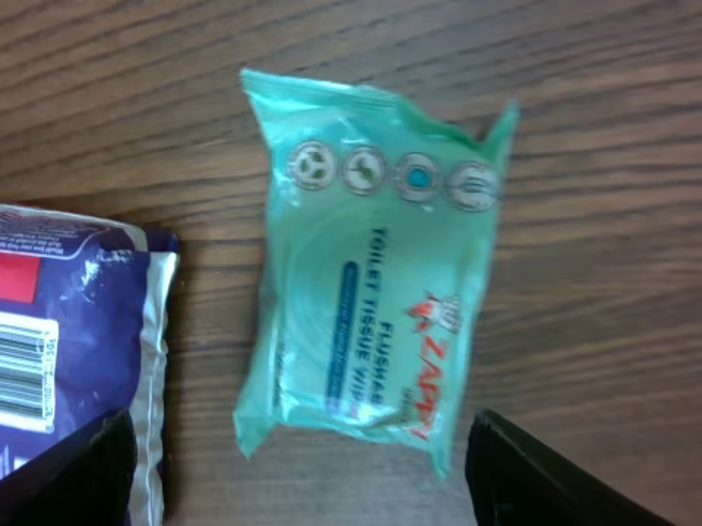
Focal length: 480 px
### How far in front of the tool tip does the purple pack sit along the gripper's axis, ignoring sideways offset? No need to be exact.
4 cm

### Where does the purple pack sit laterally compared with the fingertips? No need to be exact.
8 cm to the left

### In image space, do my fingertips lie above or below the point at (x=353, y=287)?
Below

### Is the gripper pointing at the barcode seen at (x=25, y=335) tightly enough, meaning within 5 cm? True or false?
False

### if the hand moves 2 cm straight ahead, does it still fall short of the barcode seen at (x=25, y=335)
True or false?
True

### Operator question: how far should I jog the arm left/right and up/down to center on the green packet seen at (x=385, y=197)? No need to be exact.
2 cm to the right, 3 cm up

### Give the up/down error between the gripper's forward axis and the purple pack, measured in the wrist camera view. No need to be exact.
1 cm up

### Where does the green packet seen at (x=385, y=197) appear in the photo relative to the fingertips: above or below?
Above

